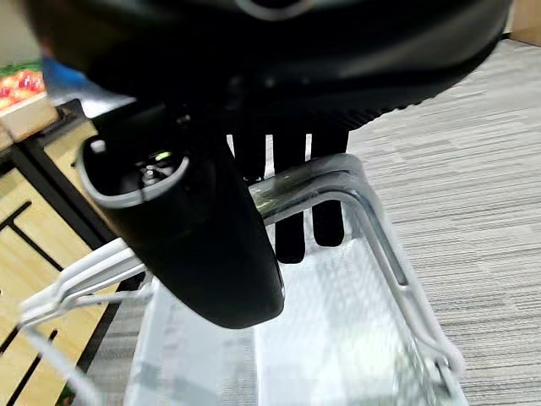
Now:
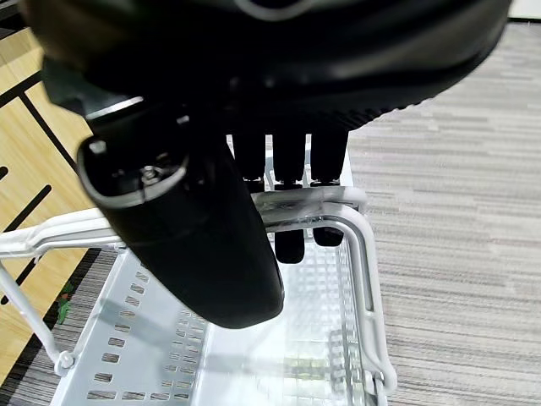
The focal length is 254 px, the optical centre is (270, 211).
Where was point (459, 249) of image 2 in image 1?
[451, 275]
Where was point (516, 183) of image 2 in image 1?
[491, 199]
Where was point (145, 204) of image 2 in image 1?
on the gripper
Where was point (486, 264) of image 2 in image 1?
[481, 283]
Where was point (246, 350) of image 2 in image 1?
out of view
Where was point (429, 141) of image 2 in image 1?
[402, 183]
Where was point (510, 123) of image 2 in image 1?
[472, 148]
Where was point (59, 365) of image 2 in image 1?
out of view
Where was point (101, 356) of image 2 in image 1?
out of view
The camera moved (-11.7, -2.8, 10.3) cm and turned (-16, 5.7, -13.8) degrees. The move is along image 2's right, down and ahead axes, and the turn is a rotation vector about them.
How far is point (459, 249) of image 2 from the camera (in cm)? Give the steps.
Match in image 1: (451, 275)
Lens distortion: small
Corrected for the turn = (451, 275) rotated by (16, -5.7, 13.8) degrees = (398, 236)
Shift in x = 398 - 459 = -61 px
Pixels from centre = 398 - 270 = 128 px
Depth = (focal length * move right - pixels from centre * move ahead) / shift = (254 * (-11.7) - 128 * 10.3) / (-61) = (-2971.8 - 1318.4) / (-61) = -4290.2 / (-61) = 70.3 cm
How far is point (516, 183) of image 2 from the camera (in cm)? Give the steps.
Match in image 1: (491, 199)
Lens distortion: small
Corrected for the turn = (491, 199) rotated by (16, -5.7, 13.8) degrees = (459, 178)
Shift in x = 459 - 516 = -57 px
Pixels from centre = 459 - 270 = 189 px
Depth = (focal length * move right - pixels from centre * move ahead) / shift = (254 * (-11.7) - 189 * 10.3) / (-57) = (-2971.8 - 1946.7) / (-57) = -4918.5 / (-57) = 86.3 cm
